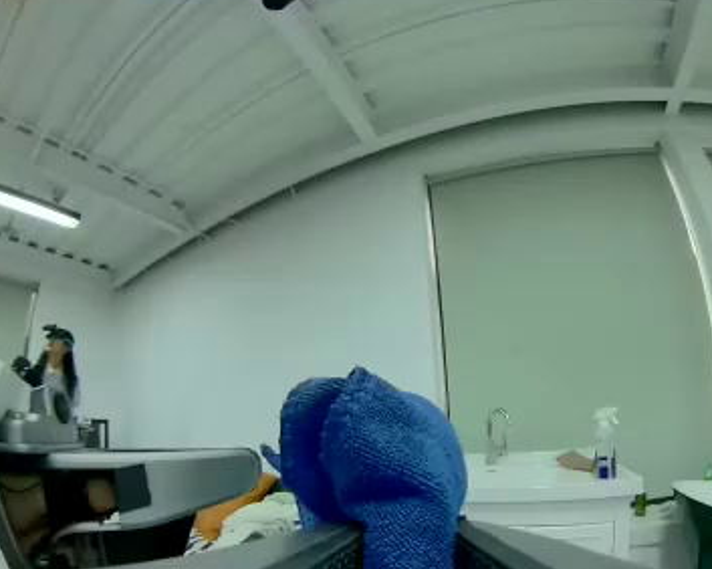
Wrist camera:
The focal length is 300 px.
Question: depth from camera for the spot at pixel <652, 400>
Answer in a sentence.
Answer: In camera coordinates, the spot at pixel <652, 400> has a depth of 0.99 metres.

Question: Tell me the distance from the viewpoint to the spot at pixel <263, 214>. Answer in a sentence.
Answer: In camera coordinates, the spot at pixel <263, 214> has a depth of 2.56 metres.

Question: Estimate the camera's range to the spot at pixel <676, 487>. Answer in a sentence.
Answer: The spot at pixel <676, 487> appears at a camera distance of 0.56 metres.

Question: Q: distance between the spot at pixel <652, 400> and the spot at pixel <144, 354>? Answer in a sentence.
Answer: Taking depth into account, the spot at pixel <652, 400> and the spot at pixel <144, 354> are 4.28 metres apart.

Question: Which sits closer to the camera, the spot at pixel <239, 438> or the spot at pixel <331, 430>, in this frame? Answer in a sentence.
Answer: Between the spot at pixel <239, 438> and the spot at pixel <331, 430>, the one closer to the camera is the spot at pixel <331, 430>.

